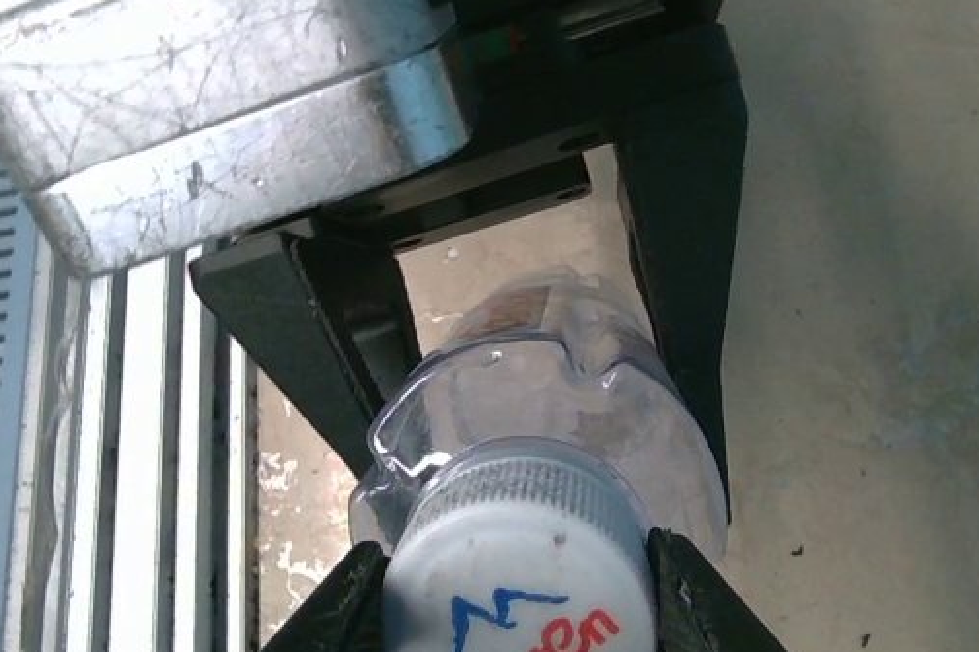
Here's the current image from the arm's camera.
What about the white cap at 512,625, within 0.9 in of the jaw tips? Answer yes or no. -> yes
